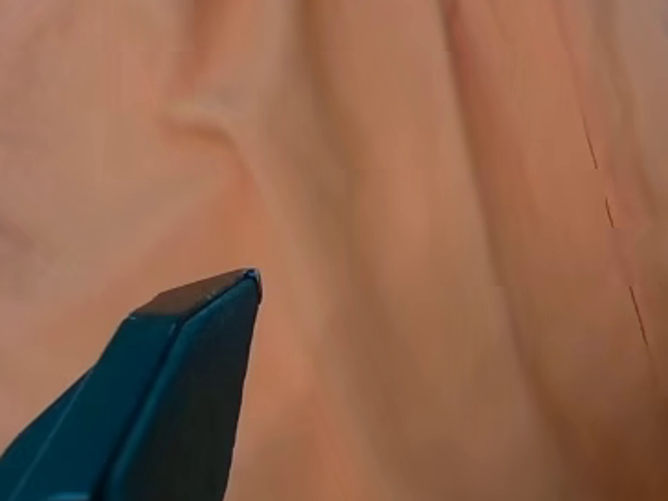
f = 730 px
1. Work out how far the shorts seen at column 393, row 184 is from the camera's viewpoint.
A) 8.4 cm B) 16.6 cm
B) 16.6 cm
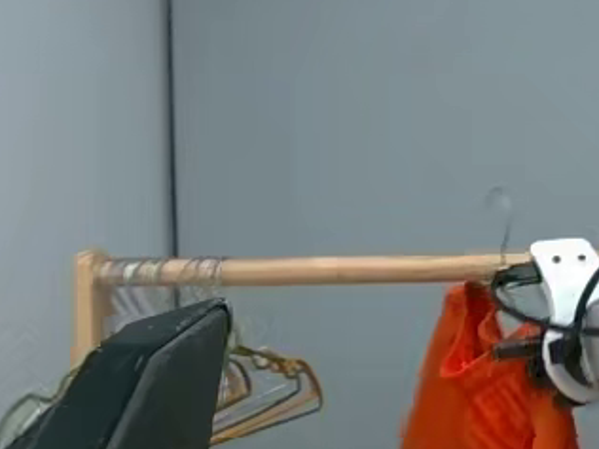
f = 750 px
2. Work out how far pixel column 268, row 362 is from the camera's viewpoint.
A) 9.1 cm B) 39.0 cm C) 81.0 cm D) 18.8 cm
C) 81.0 cm
